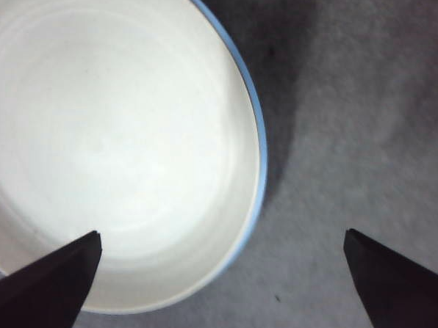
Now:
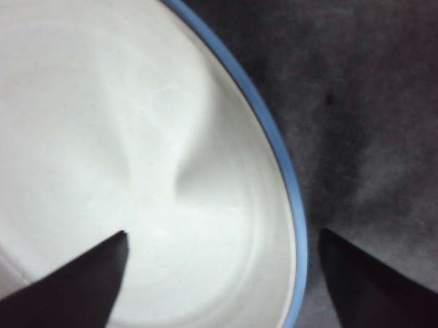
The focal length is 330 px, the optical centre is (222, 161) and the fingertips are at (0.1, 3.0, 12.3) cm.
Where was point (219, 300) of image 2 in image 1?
[206, 218]
